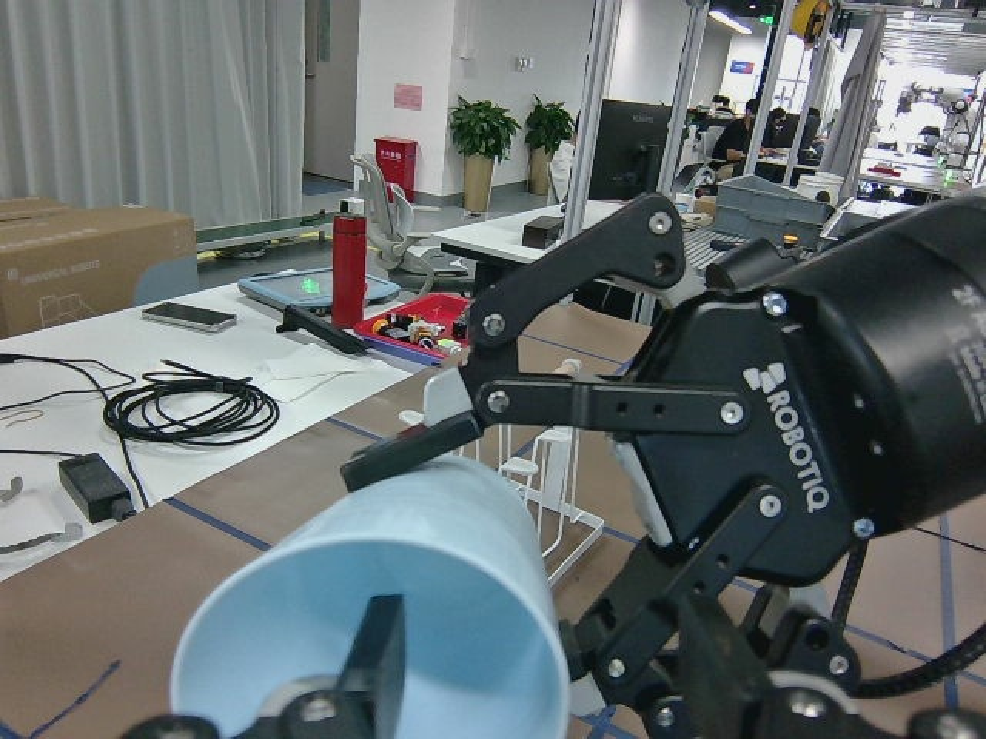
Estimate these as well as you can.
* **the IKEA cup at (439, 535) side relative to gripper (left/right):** left
